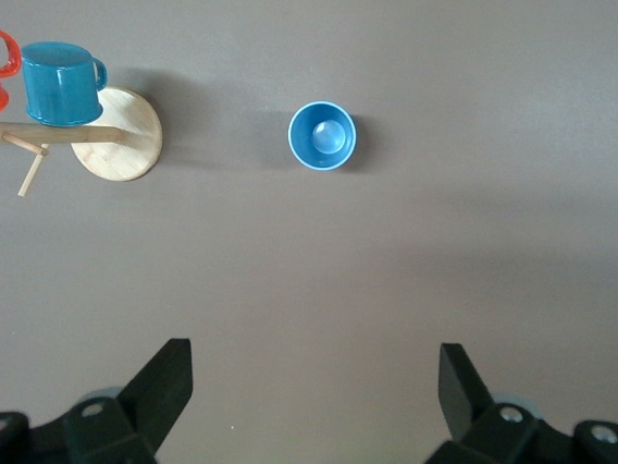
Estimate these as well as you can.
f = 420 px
[request] Tell me if the blue cup at (64, 77) would slide into a 5 cm opening without touching the sides.
1) No 2) Yes
[reply] 1) No
[request] Which lies at a shorter distance from the camera: the wooden mug stand or the blue cup at (64, 77)?
1) the blue cup 2) the wooden mug stand
[reply] 1) the blue cup
[request] The wooden mug stand at (118, 147) and the blue cup at (64, 77): distance?
1) 12 cm 2) 17 cm
[reply] 2) 17 cm
